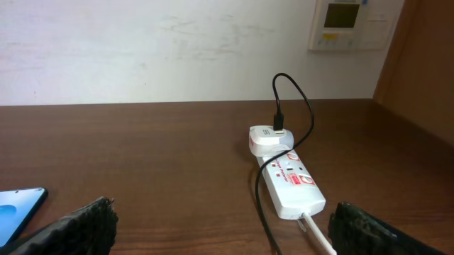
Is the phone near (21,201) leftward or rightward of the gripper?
left
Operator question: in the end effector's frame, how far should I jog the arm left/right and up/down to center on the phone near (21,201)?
26.5 cm to the left; 14.0 cm down
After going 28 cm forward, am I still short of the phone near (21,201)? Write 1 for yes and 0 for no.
0
